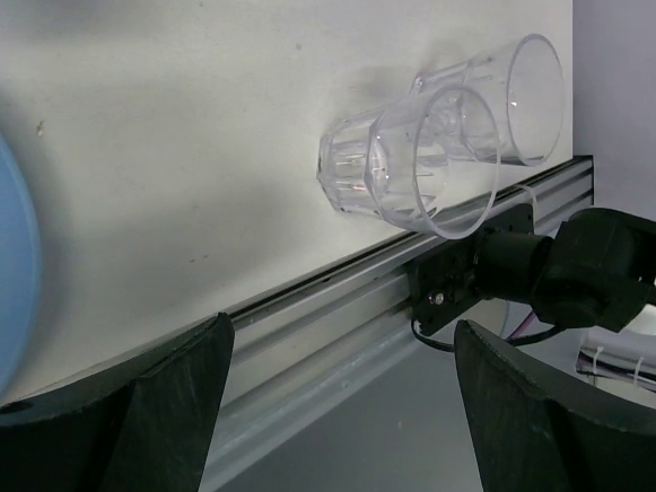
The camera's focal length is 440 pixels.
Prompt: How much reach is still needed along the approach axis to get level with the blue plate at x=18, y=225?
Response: around 3.9 cm

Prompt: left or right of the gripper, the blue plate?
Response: left

